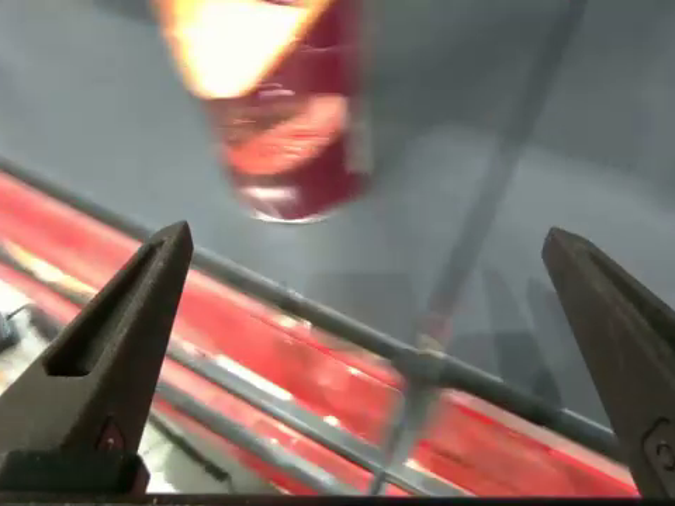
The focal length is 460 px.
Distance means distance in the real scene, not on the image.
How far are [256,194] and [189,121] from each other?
10.5cm

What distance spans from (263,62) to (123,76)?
20.4 centimetres

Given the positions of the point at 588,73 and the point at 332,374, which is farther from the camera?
the point at 588,73

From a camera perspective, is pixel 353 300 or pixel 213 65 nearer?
pixel 213 65

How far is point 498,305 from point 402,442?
0.068 m

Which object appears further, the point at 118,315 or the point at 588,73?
the point at 588,73

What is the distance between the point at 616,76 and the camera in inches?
10.27

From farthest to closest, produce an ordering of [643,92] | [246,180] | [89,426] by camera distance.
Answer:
[643,92] > [246,180] > [89,426]

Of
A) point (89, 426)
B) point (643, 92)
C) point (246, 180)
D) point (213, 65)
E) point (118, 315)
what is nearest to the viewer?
point (89, 426)

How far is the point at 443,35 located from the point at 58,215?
247 mm

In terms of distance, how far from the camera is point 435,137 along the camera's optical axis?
0.243 meters

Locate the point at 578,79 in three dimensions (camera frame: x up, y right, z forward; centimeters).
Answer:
(10.0, 13.8, 26.1)

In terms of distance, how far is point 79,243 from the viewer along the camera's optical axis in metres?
0.231

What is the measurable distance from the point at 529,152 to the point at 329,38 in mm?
137

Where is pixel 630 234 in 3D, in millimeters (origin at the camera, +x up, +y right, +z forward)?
(9, 132, 206)

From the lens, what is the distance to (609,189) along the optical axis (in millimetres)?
220

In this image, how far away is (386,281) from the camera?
19.7 centimetres

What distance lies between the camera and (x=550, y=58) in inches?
10.71

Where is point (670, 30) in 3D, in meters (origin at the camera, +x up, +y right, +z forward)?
(0.137, 0.204, 0.278)

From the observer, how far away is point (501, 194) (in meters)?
0.220

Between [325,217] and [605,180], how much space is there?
0.138m

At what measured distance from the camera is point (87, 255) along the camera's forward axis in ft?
0.760

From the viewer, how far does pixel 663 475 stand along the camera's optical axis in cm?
7.7
